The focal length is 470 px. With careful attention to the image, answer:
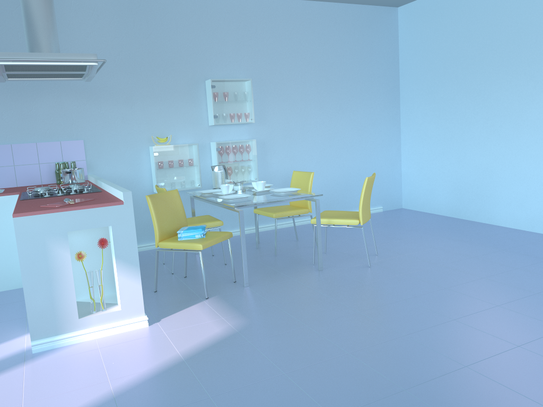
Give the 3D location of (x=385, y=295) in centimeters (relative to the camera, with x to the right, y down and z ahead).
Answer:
(73, 59, 302)

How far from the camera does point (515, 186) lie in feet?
14.9

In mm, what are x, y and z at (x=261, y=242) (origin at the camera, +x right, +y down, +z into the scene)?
(-98, 394, 4685)

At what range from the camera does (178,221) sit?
351 centimetres

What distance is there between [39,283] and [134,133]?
2323 mm

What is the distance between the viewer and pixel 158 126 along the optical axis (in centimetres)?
463

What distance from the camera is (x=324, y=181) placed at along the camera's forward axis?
556 centimetres

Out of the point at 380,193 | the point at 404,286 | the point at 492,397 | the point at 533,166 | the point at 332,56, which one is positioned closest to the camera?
the point at 492,397

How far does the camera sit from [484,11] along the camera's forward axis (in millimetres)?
4654

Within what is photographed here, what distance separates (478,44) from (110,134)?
12.3 feet

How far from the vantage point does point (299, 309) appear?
9.44 feet

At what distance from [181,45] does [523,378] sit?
158 inches

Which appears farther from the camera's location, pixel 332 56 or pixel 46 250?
pixel 332 56

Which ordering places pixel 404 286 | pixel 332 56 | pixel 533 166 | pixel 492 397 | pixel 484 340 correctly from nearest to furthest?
pixel 492 397 → pixel 484 340 → pixel 404 286 → pixel 533 166 → pixel 332 56

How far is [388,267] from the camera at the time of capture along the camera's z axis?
360 centimetres

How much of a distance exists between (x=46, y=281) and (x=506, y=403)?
2234 millimetres

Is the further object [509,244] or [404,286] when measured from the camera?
[509,244]

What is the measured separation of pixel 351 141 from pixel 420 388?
4053 mm

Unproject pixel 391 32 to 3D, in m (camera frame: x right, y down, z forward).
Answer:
(1.47, -2.10, 5.77)

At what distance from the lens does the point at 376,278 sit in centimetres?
337

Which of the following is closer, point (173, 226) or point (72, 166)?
point (173, 226)

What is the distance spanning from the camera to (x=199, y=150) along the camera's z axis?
484cm

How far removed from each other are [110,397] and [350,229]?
3.44 metres
